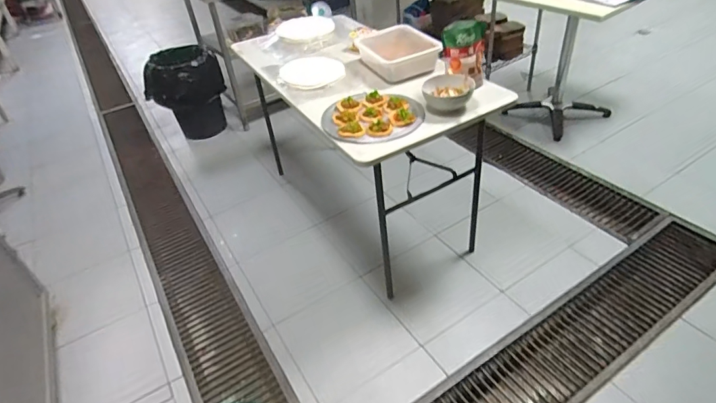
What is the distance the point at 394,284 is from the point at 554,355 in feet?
2.179

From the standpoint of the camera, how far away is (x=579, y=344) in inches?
62.83

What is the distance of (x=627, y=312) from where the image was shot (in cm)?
169.8

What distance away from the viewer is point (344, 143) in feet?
4.239

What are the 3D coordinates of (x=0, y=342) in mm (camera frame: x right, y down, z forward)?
(-1049, 416, 1266)

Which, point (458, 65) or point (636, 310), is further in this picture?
point (636, 310)

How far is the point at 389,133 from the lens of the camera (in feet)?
4.220

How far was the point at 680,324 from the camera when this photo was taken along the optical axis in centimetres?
160.0

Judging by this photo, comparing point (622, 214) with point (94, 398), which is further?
point (622, 214)

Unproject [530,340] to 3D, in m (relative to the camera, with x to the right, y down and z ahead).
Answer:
(0.651, 0.527, 1.613)

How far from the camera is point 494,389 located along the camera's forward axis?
1494 millimetres

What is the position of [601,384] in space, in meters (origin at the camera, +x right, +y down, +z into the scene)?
(0.835, 0.630, 1.465)

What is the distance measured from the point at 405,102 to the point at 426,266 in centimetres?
80.5

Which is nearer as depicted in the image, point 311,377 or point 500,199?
point 311,377

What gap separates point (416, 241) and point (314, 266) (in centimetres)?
51.1

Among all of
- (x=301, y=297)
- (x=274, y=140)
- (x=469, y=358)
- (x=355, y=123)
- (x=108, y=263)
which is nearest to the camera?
(x=355, y=123)

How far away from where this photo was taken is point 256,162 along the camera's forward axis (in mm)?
2854

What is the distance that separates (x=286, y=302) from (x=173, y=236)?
899mm

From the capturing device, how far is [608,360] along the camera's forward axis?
5.031 feet

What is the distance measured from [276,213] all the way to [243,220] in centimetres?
18.6

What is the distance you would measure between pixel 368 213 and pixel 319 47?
0.848 m

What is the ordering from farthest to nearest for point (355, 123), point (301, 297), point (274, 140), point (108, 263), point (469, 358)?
1. point (274, 140)
2. point (108, 263)
3. point (301, 297)
4. point (469, 358)
5. point (355, 123)

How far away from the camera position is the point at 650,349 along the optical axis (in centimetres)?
153.7
